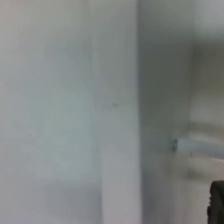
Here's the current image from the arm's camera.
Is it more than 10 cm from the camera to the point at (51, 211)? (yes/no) yes
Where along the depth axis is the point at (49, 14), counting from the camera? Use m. ~0.169 m
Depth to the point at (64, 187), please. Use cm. ~19.1 cm
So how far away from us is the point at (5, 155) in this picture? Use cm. ~21.3 cm
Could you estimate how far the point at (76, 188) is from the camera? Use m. ~0.189 m
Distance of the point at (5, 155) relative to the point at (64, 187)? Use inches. ~2.0 in
